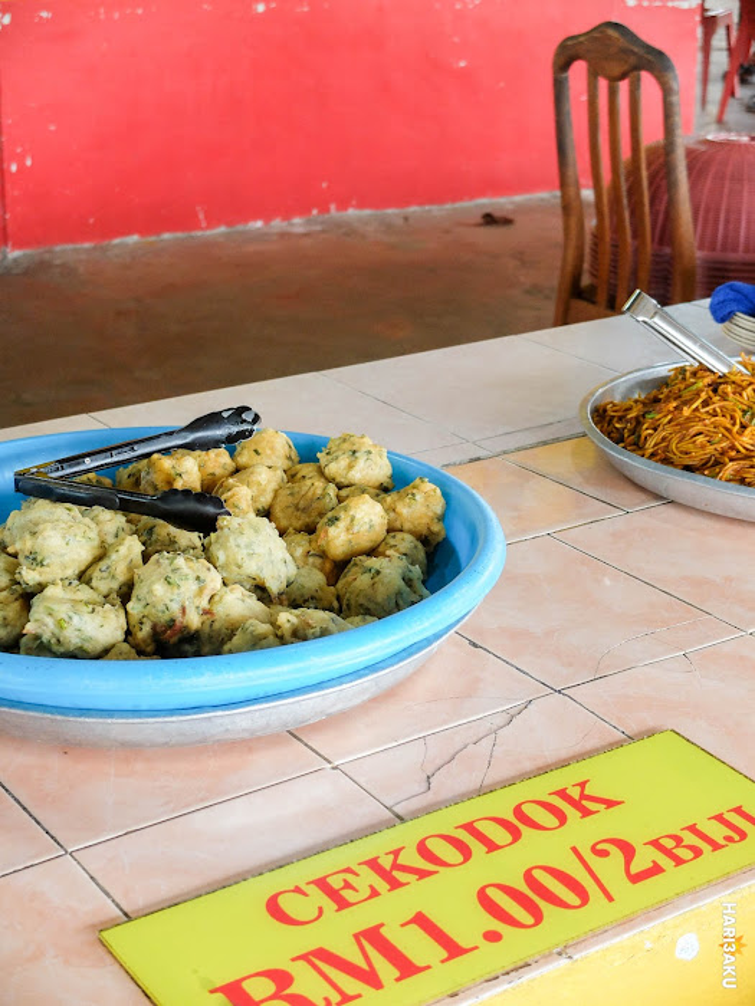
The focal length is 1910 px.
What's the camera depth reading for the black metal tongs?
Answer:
1.66 m
